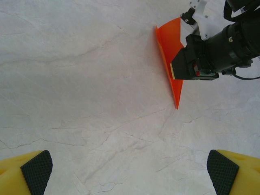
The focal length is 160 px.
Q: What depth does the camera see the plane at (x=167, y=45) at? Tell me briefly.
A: Somewhere near 35.3 centimeters.
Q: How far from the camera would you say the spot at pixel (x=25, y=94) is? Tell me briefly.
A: Approximately 22.2 centimeters.
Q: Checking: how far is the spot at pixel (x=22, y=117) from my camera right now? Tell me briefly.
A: About 21.3 centimeters from the camera.
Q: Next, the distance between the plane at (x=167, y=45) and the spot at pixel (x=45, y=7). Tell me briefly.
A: roughly 24.8 centimeters
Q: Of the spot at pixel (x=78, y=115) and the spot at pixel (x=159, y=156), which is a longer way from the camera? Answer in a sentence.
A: That's the spot at pixel (x=159, y=156).
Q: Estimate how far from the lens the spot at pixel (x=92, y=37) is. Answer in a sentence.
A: That's 30.0 centimeters.
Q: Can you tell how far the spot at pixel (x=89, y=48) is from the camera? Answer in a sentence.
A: The spot at pixel (x=89, y=48) sits about 28.9 centimeters away.
